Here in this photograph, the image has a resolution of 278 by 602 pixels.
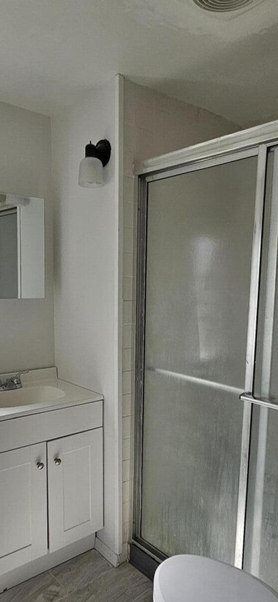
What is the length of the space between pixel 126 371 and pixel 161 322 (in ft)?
0.97

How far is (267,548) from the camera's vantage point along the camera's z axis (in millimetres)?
1531

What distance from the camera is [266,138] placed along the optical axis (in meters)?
1.51

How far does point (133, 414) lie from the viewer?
211 cm

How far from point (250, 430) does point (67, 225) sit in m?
1.42

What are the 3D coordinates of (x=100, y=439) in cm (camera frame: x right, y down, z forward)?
(-19, 69, 212)

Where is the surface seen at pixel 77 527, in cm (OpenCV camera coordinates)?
(-30, 110, 204)

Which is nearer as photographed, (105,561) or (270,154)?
(270,154)

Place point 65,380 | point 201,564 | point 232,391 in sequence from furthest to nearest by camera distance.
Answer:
point 65,380, point 232,391, point 201,564

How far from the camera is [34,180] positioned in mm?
2410

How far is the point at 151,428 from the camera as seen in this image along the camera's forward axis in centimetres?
206

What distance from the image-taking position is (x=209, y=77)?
78.6 inches

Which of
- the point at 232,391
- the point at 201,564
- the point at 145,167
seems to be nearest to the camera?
the point at 201,564

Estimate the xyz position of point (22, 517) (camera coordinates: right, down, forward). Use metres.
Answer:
(-0.51, 0.95, 1.85)

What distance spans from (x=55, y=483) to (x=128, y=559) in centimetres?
59

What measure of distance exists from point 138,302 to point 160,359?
0.30 metres

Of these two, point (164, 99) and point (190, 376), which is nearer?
point (190, 376)

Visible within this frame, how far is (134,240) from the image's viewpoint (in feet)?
6.81

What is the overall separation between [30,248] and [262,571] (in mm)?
1813

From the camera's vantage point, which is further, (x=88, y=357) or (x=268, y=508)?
(x=88, y=357)

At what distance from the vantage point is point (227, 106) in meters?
2.34

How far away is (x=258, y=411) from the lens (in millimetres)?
1536

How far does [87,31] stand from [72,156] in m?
0.72
